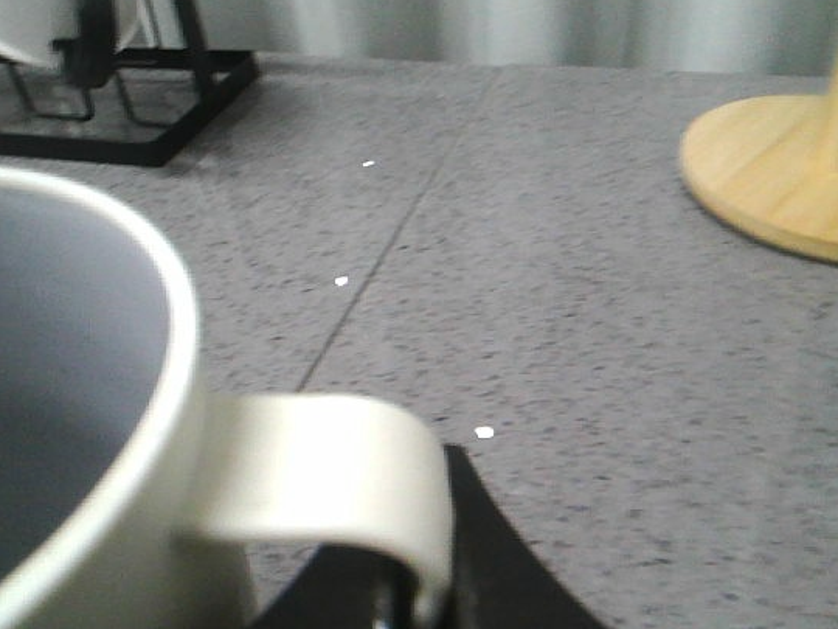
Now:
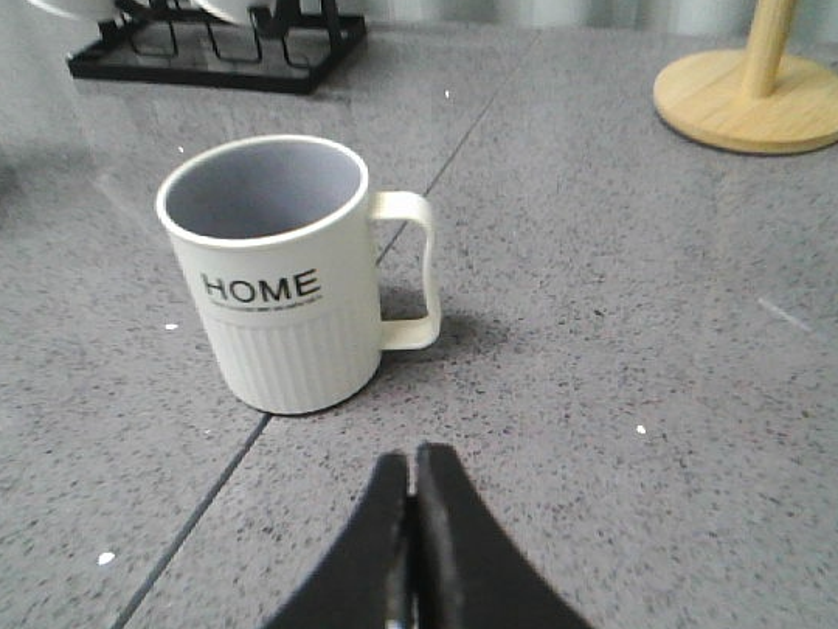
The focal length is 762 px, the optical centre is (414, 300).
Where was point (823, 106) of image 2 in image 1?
out of view
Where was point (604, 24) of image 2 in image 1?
[584, 58]
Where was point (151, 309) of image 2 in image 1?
out of view
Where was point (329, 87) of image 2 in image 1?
[195, 155]
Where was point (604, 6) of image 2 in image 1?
[583, 35]
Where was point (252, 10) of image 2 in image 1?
[58, 43]
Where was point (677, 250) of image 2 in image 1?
[789, 473]
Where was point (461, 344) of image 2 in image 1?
out of view
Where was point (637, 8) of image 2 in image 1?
[630, 38]
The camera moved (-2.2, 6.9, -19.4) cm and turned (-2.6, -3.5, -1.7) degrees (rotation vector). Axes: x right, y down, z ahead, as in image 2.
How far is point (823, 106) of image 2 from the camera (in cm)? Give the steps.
In image 1: out of view, so can't triangulate
Estimated depth ≈ 48.7 cm
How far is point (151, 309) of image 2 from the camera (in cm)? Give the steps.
In image 1: out of view, so can't triangulate
Estimated depth ≈ 40.2 cm
